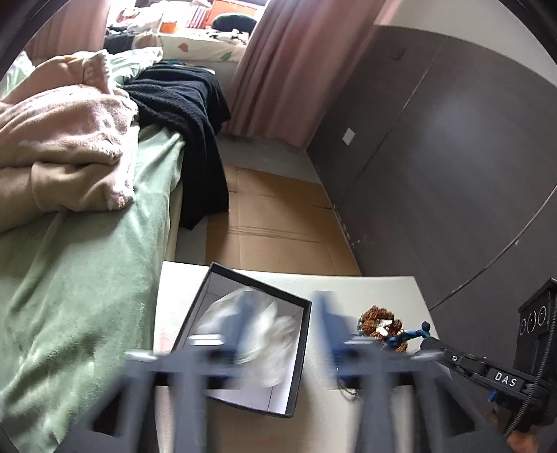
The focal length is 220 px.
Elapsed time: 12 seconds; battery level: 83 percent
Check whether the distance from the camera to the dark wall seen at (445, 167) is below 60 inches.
yes
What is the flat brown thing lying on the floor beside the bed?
A sheet of cardboard
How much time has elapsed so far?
So far, 12 seconds have elapsed.
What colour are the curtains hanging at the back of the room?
Dusty pink
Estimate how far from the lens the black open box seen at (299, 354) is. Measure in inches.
The depth of the black open box seen at (299, 354) is 6.7 inches.
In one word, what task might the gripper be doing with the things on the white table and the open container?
Packing
